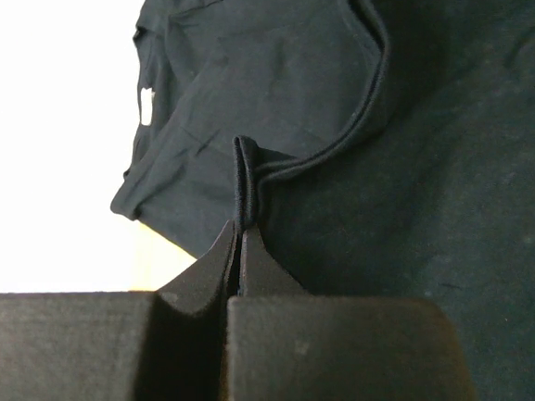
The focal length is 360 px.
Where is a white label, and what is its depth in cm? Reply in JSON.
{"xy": [146, 95], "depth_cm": 34.2}
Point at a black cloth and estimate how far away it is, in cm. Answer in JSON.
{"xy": [428, 206], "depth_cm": 18.2}
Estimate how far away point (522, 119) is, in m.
0.157
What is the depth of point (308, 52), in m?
0.219
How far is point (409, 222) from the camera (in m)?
0.187
